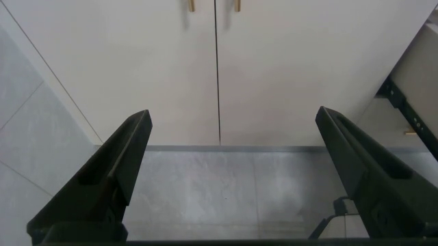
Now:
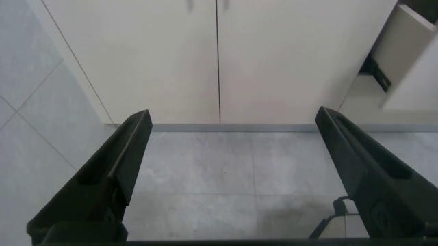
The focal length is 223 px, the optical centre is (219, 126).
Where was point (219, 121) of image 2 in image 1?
[218, 142]
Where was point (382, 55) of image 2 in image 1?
[405, 78]
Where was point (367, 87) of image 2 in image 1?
[383, 110]
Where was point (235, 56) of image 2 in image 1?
[236, 78]
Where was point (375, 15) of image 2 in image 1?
[398, 35]
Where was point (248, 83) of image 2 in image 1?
[250, 106]
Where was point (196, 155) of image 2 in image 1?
[194, 178]
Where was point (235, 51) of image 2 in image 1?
[237, 73]
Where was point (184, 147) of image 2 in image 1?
[181, 169]
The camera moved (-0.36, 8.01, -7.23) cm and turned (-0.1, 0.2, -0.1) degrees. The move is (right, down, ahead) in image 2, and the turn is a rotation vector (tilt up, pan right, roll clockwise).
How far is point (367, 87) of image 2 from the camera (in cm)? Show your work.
Match in image 1: (383, 110)
Lens distortion: small
Without the rotation = (383, 110) rotated by (0.1, -0.2, 0.1) degrees = (382, 110)
Shift in y = 110 - 87 = 23 px
Pixels from centre = 110 - 126 = -16 px
Depth = (focal length * move down - pixels from centre * move ahead) / shift = (223 * 8.01 - (-16) * (-7.23)) / 23 = (1786.23 - 115.68) / 23 = 1670.55 / 23 = 72.6 cm
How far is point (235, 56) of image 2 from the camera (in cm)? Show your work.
Match in image 1: (236, 78)
Lens distortion: small
Without the rotation = (236, 78) rotated by (0.1, -0.2, 0.1) degrees = (235, 78)
Shift in y = 78 - 56 = 22 px
Pixels from centre = 78 - 126 = -48 px
Depth = (focal length * move down - pixels from centre * move ahead) / shift = (223 * 8.01 - (-48) * (-7.23)) / 22 = (1786.23 - 347.04) / 22 = 1439.19 / 22 = 65.4 cm
